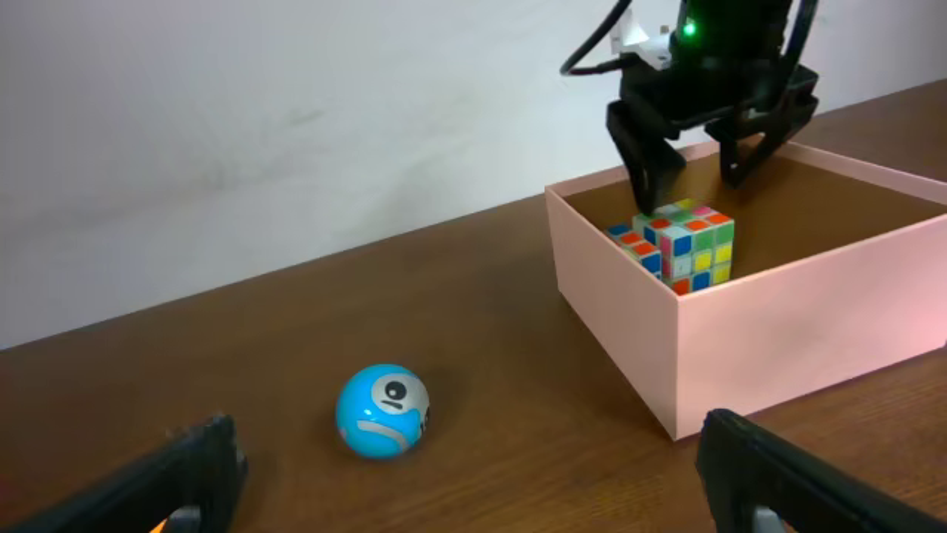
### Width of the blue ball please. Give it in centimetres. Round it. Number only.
6

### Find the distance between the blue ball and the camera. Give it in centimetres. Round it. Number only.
29

